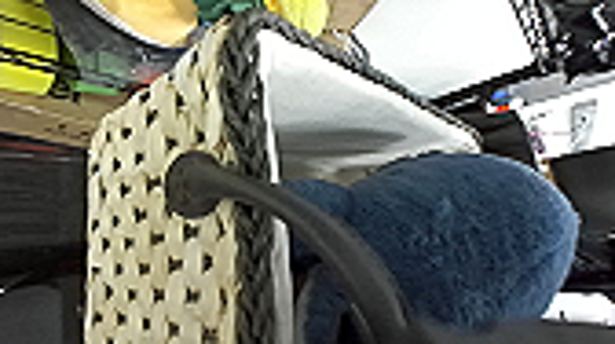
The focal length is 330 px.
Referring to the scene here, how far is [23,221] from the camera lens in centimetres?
84.4

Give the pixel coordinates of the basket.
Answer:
(166, 228)

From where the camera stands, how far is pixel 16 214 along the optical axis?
836 mm

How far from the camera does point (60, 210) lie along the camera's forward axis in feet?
2.991

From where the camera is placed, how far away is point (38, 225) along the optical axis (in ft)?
2.844

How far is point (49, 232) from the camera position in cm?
88.2

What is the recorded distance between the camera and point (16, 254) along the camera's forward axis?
0.816m
